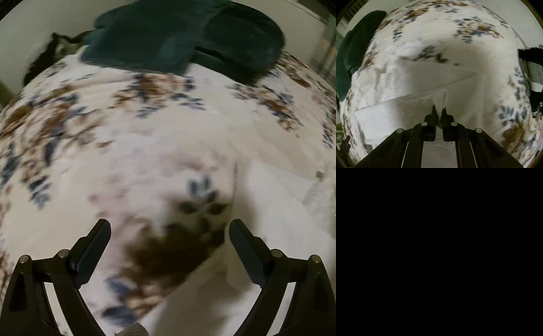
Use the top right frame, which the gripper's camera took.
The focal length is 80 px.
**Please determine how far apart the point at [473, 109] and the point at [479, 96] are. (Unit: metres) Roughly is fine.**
0.04 metres

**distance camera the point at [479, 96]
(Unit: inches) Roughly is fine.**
7 inches

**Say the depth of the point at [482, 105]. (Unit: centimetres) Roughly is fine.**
18 centimetres

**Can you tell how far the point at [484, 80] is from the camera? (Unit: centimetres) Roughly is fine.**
20 centimetres

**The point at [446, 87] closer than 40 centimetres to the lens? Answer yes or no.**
yes

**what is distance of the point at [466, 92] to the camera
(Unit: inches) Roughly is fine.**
8 inches

